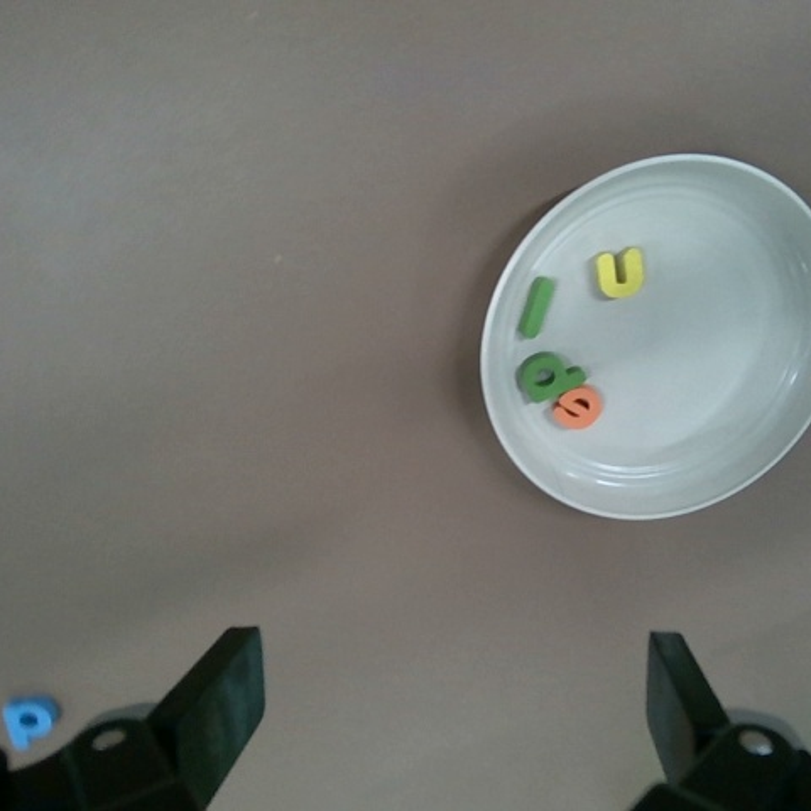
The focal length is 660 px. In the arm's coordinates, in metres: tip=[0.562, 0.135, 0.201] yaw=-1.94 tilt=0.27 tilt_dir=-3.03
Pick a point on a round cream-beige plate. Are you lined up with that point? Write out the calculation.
Round cream-beige plate: at (769, 424)
Where the gripper would land: (431, 387)
Offset right in the picture ≈ 0.195 m
Offset up in the picture ≈ -0.030 m
Picture right, in the arm's axes = (cos(yaw), sin(yaw)) = (cos(-1.94), sin(-1.94)) = (-0.361, -0.933)
Picture up, in the arm's axes = (-sin(yaw), cos(yaw)) = (0.933, -0.361)
Move = offset right × picture right + offset up × picture up = 0.195 × (-0.361, -0.933) + (-0.030) × (0.933, -0.361) = (-0.098, -0.171) m
Goal = tip + move = (0.562, 0.135) + (-0.098, -0.171) = (0.464, -0.036) m
Distance to move = √((-0.098)² + (-0.171)²) = 0.197 m
Lined up (within 0.02 m)? 0.197 ≥ 0.02, so no
